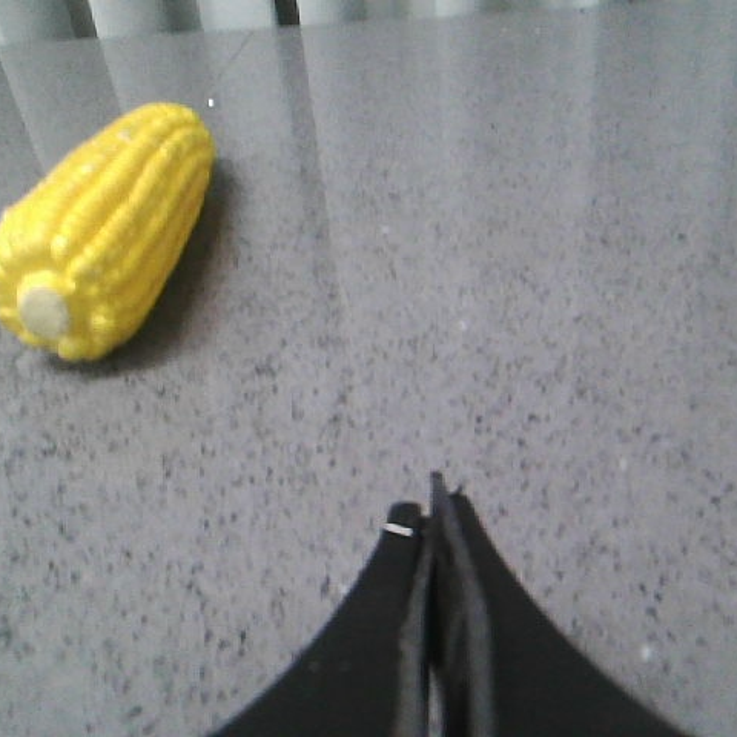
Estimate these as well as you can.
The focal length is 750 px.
**Question:** Align with the corn @ (79, 260): left or right?
**Answer:** Confirmed: left.

**Question:** Along the gripper's pointing direction, how far is the fingertip plane from the corn @ (79, 260)?
**Answer:** I'd say 117mm.

**Question:** As the gripper's camera sees it, which way, up or down, to aim at the corn @ (79, 260)?
**Answer:** Up in the wrist-cam view.

